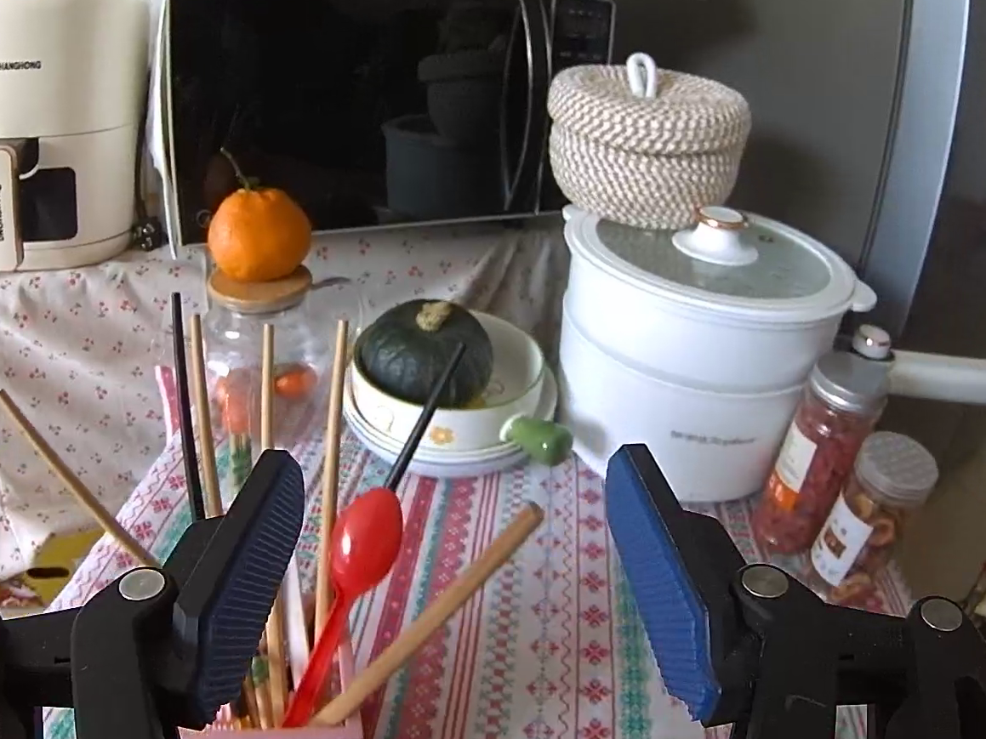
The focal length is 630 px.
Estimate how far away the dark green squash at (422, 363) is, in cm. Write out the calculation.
Physical size ~ 7.8 cm
Edges: (416, 403), (434, 300)
Size in the image = sqrt((434 - 416)**2 + (403 - 300)**2) = 105 px
Depth = focal length * physical size / size in the image = 630 * 7.8 / 105 = 46.8 cm
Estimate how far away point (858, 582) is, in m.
0.333
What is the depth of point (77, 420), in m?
0.611
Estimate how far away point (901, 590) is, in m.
0.349
